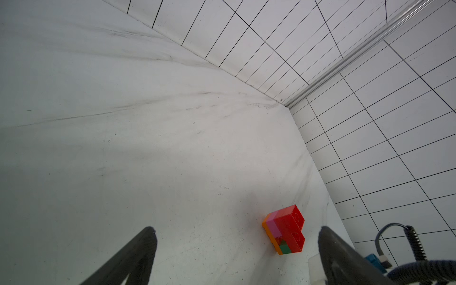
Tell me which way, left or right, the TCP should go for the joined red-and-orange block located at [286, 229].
Right.
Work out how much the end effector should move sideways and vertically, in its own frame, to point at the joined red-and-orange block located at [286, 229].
Right by 8.9cm, down by 16.7cm.
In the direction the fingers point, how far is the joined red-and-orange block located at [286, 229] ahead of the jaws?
12.6cm.
